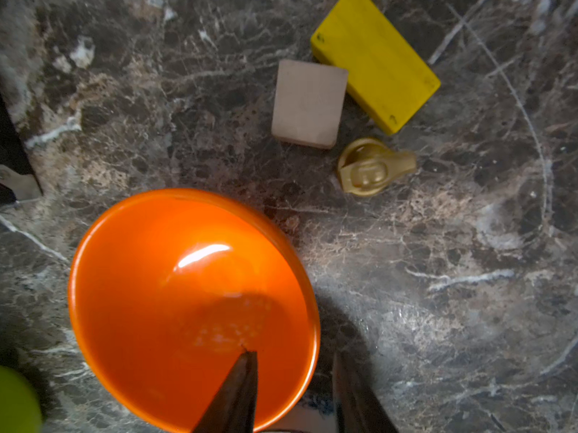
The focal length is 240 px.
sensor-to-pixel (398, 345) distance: 6.2 inches
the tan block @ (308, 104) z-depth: 4.2 inches
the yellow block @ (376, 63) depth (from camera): 4.5 inches
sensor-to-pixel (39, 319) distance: 7.4 inches
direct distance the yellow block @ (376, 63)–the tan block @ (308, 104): 1.6 inches
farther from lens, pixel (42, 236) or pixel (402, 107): pixel (42, 236)
